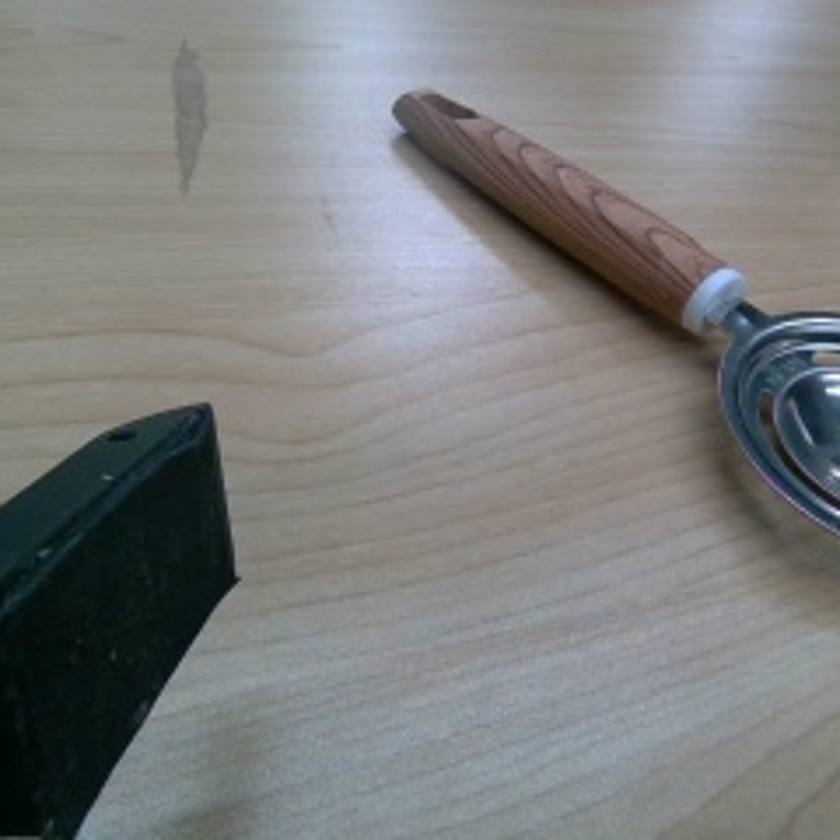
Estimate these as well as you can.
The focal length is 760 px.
<question>Tell me how wide the wooden handle @ column 624, row 243 is. Use centimetres. Round it. Tell me briefly.</question>
<answer>Just about 2 cm.</answer>
